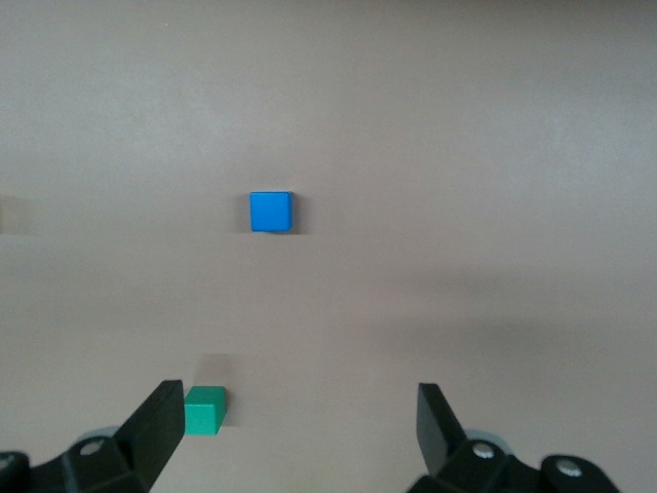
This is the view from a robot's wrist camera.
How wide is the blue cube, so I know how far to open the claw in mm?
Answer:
56 millimetres
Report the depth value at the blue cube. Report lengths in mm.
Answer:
506 millimetres
